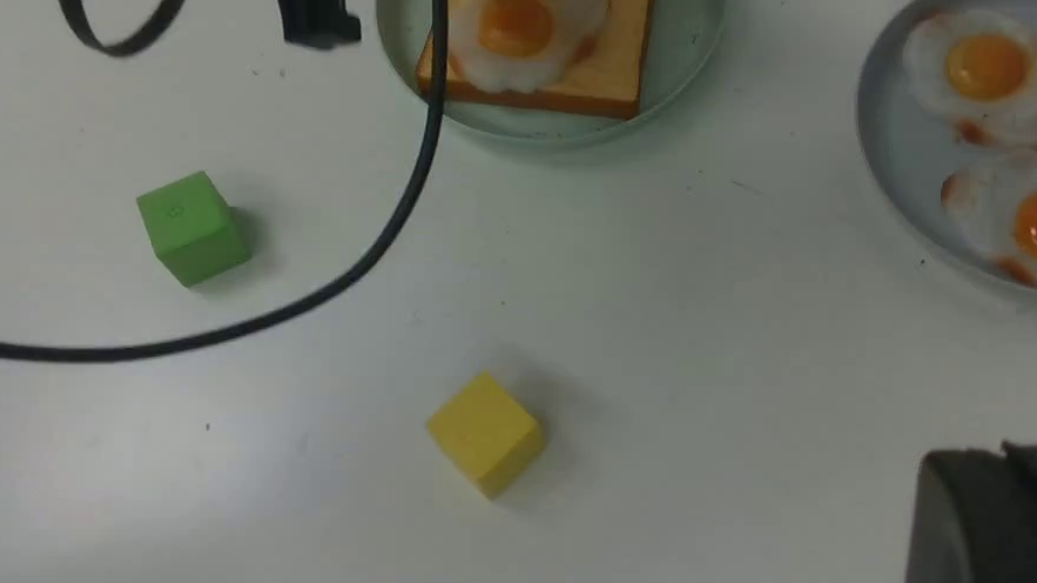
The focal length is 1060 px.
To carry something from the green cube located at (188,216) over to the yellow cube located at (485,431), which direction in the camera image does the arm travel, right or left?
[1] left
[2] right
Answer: [2] right
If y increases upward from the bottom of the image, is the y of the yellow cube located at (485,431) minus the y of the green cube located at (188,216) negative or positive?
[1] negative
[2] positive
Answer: [1] negative
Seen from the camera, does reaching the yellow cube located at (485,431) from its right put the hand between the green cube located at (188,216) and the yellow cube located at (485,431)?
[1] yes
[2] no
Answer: [2] no
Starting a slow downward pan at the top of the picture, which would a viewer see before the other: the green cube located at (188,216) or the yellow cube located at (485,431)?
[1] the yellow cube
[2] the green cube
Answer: [2] the green cube
